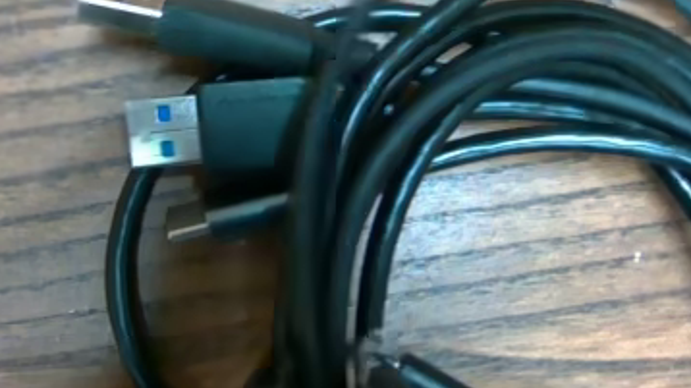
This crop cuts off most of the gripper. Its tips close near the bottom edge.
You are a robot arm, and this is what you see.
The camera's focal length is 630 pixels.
### In the wrist camera image, what side-to-side and up-down translation aligns the tool tip with the silvery plug at 112,6 (mm)?
I'd say 39 millimetres left and 48 millimetres up.

### Figure out if the end effector must move up or down in its own image frame to point at the blue-tipped plug at 161,130.
Go up to aim at the blue-tipped plug at 161,130.

### Compute the distance along the gripper's forward axis from the finger tips to the silvery plug at 112,6. Measure in mm.
Approximately 42 millimetres.

### Forward gap along the tool axis between gripper tips and the blue-tipped plug at 161,130 (mm)?
Around 28 millimetres forward.

### How far is the blue-tipped plug at 161,130 laterally from where the fingertips are (mm)?
Probably 29 millimetres left.

